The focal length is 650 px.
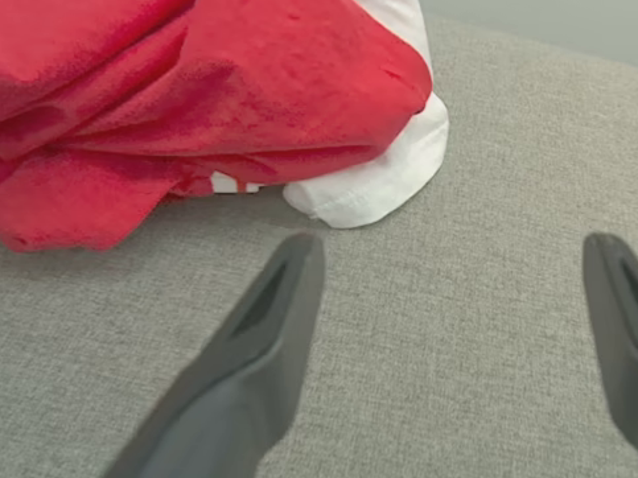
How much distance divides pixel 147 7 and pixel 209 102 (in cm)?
3.8

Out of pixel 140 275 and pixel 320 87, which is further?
pixel 140 275

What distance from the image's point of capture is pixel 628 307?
0.268ft

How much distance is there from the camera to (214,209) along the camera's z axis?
0.277 m

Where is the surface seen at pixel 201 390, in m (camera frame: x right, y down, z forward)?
(-0.013, 0.017, 0.079)

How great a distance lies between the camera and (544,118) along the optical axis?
356 millimetres

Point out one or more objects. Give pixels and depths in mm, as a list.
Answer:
- garment (116, 46): 217 mm

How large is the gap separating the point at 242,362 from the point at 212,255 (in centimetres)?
18.1

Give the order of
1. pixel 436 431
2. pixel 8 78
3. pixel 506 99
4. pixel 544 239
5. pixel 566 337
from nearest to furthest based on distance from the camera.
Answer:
pixel 8 78 → pixel 436 431 → pixel 566 337 → pixel 544 239 → pixel 506 99

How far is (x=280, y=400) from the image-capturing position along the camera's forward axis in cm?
8.6

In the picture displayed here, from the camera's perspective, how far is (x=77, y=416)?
0.704ft

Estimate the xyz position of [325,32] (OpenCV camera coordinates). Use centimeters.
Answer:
(0.3, -7.1, 22.2)

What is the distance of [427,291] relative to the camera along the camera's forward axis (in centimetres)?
25.4

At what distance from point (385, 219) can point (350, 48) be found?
0.079 meters

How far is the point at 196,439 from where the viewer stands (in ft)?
0.241

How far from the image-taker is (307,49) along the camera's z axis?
218 millimetres

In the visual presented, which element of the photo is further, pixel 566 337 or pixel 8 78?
pixel 566 337

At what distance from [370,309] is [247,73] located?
0.317 feet
